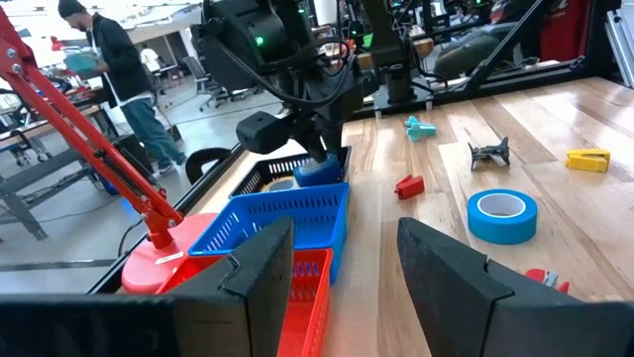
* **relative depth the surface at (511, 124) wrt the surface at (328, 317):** 24.9 centimeters.
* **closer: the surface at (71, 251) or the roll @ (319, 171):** The roll @ (319, 171).
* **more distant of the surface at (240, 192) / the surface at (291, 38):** The surface at (240, 192).
